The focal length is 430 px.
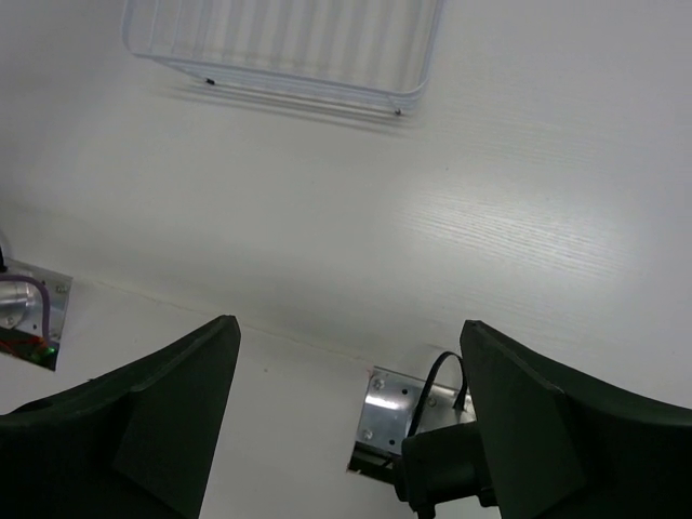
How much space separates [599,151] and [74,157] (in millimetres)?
638

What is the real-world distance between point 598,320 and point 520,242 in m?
0.115

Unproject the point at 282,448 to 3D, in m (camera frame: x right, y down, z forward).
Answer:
(-0.086, 0.221, 0.510)

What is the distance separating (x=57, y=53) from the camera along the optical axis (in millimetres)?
556

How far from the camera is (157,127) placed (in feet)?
1.750

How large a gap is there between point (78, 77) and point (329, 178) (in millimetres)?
368

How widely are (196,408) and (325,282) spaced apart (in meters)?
0.390

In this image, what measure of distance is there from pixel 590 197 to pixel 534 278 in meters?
0.103

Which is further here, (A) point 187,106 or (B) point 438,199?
(A) point 187,106

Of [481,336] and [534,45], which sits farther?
[534,45]

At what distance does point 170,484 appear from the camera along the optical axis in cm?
9.5

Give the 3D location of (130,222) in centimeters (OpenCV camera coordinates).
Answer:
(-28.8, -5.5, 54.3)

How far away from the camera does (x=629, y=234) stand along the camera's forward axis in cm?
44.0

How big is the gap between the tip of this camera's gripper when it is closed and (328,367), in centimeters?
36.5

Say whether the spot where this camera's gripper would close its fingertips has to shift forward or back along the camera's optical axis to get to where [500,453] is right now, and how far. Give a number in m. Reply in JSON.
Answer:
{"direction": "back", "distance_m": 0.039}

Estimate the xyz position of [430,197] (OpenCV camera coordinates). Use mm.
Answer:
(86, -75, 476)

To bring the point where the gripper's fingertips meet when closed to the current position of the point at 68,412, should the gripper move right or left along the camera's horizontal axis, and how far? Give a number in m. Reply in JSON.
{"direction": "left", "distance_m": 0.043}

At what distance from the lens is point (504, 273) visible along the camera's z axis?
18.24 inches

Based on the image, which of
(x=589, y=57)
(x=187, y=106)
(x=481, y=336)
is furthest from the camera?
(x=187, y=106)

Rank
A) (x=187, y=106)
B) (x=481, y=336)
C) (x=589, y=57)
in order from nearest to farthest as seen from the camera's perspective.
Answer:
(x=481, y=336) → (x=589, y=57) → (x=187, y=106)

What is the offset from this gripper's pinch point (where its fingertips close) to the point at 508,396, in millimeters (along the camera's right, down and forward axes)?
(41, 11, -45)

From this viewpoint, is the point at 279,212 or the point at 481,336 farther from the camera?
the point at 279,212

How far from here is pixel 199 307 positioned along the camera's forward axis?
0.529 meters

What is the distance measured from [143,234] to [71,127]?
17.7 cm

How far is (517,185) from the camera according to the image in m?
0.459

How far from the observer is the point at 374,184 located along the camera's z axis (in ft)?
1.595

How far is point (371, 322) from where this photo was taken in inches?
19.33
